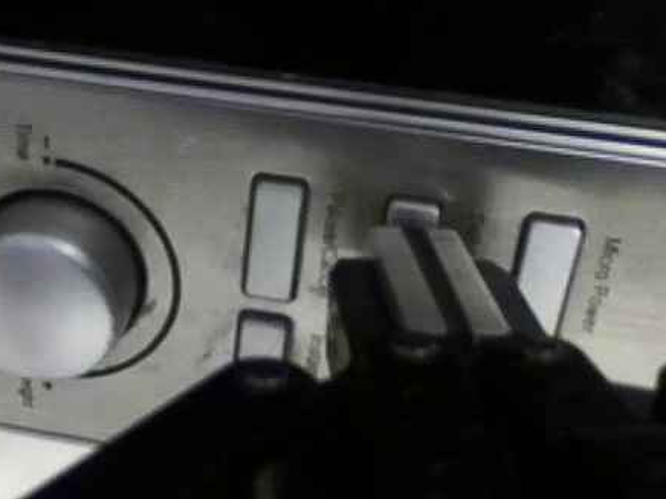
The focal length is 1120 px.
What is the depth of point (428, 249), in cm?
16.0
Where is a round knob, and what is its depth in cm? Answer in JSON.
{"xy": [48, 272], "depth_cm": 19.0}
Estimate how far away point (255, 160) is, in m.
0.184
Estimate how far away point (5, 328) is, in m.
0.196
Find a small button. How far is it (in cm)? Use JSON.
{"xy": [265, 328], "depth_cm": 19.6}
